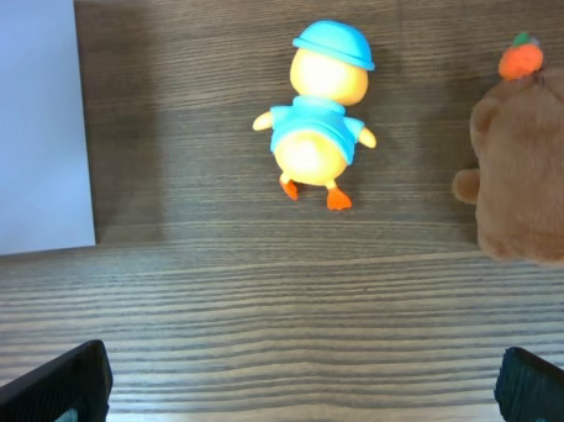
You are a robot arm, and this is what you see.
Looking at the image, is the blue hat at pixel <330, 37> situated on the gripper's left or right?
Right
Determine if the brown plush toy at pixel <559, 186> is positioned left of the end effector. True or false?
False
Along the approach vector, what's the offset from the TCP to the brown plush toy at pixel <559, 186>? (in cm)
11.2 centimetres
